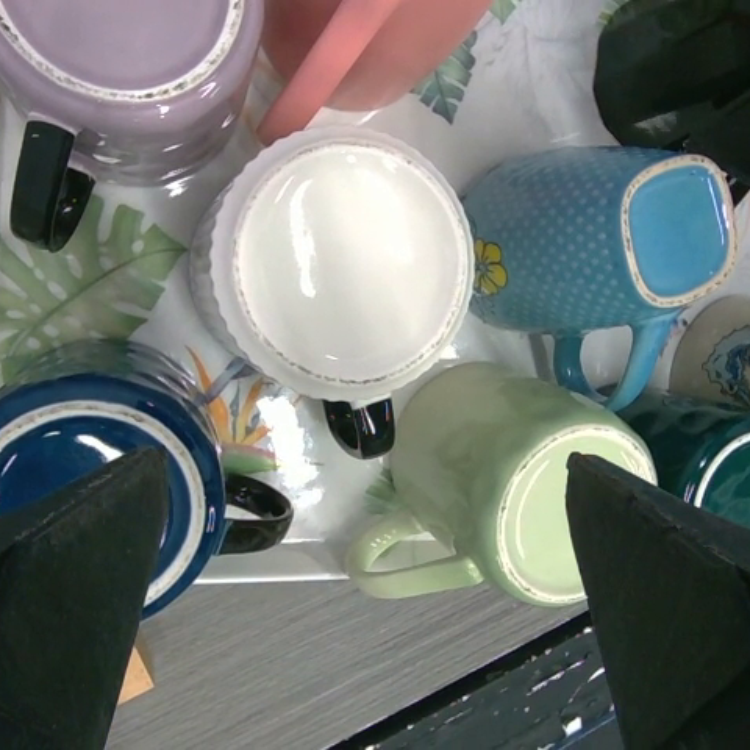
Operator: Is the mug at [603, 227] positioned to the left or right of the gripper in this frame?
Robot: right
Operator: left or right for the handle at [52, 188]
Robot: left
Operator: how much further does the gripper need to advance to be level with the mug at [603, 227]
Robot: roughly 4.1 in
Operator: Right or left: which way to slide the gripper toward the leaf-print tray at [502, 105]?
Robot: right
